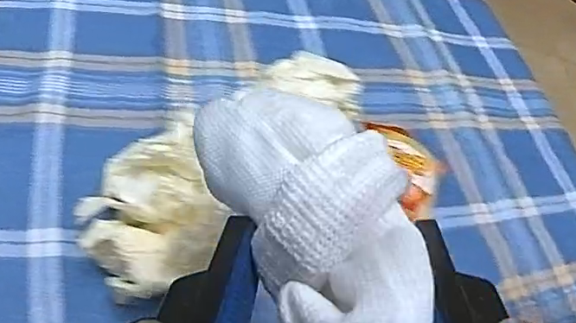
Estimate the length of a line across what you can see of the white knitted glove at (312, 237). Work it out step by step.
True span ~ 3.5 cm
Edge pixels: (257, 267), (404, 189)
Span in the image = sqrt((404 - 257)**2 + (267 - 189)**2) = 166 px
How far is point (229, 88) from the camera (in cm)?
28.0
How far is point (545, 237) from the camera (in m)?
0.288
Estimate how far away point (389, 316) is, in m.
0.089
